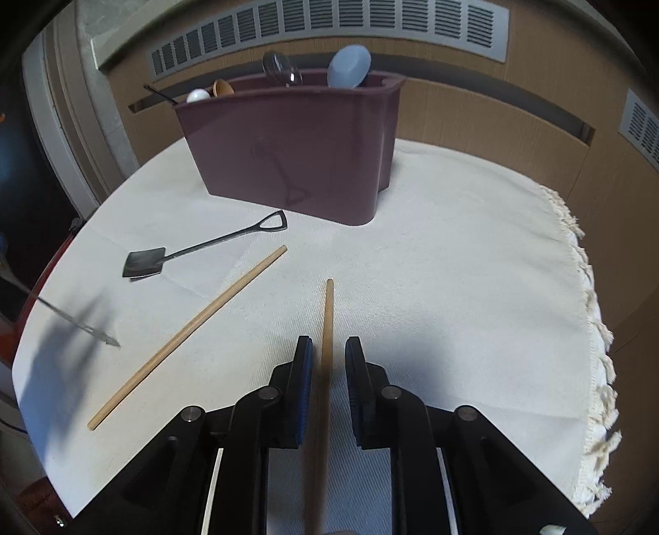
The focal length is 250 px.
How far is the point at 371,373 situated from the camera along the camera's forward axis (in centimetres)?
9.4

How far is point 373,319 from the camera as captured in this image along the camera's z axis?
0.14 m

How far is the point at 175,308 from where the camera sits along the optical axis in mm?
156

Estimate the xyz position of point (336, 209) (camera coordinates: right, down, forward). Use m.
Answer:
(0.007, -0.051, 0.184)

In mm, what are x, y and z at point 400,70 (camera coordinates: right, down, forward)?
(88, -253, 222)

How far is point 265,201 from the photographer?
8.17 inches

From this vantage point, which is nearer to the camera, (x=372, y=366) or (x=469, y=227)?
(x=372, y=366)

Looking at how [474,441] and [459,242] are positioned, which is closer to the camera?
[474,441]

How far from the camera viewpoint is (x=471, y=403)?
0.11m

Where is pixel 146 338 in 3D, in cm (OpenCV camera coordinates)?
(-12.7, 4.2, 14.1)

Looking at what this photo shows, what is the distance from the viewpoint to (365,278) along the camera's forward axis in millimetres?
161

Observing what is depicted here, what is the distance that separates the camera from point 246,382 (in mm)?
125

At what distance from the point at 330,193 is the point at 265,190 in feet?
0.19

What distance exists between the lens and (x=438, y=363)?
0.12 m

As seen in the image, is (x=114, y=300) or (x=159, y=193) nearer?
(x=114, y=300)

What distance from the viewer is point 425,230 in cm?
18.4

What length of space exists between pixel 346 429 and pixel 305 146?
0.17m

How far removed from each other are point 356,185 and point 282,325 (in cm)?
10.2

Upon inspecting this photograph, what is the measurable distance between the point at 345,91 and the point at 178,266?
171 millimetres

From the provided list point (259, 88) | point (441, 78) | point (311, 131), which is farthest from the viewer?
point (441, 78)

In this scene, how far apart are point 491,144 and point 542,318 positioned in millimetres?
237

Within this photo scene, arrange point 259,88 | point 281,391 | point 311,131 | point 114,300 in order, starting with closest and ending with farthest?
1. point 281,391
2. point 311,131
3. point 114,300
4. point 259,88

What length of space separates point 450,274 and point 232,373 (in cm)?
15.1
